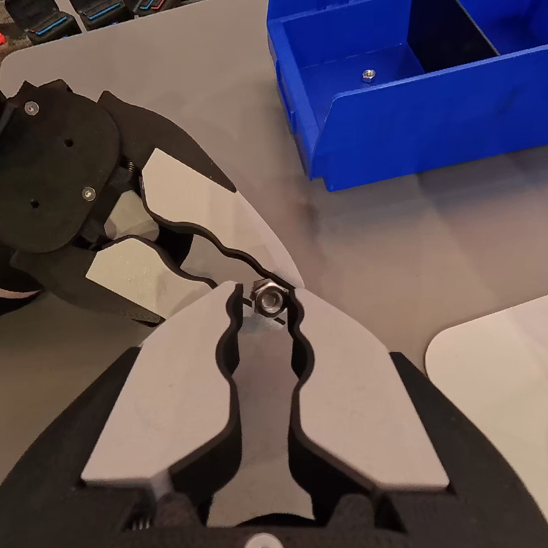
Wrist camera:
I need to know: is the point at (158, 133) over 9.1 in from the camera? Return a boolean.
False
For this photo, is the point at (140, 172) or the point at (227, 447) closer to the camera?
The point at (227, 447) is closer to the camera.
How far from the camera would you say the point at (123, 480) is?
Estimated at 2.3 in.
At what distance from the camera does the point at (276, 57) appear?
Looks like 14.4 in.
